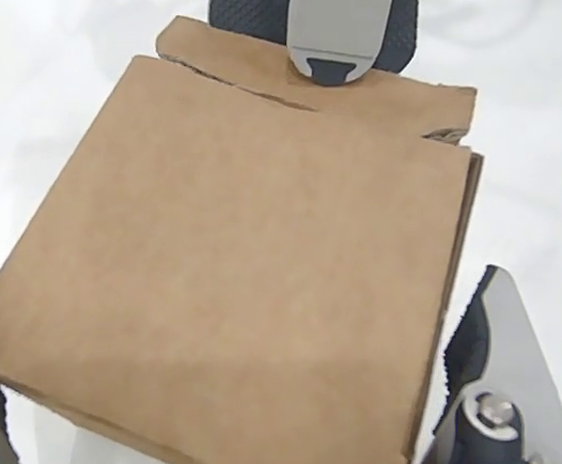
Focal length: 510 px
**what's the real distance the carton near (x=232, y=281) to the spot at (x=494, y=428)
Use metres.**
Straight line: 0.050 m.

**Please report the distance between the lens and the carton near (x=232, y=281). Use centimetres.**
It's roughly 9.5 cm from the lens.

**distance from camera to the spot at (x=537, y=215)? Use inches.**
The spot at (x=537, y=215) sits about 7.9 in away.

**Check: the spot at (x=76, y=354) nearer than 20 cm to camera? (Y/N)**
Y

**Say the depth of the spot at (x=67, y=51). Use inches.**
9.1 in from the camera.

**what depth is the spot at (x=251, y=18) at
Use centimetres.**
14.4 cm or so.

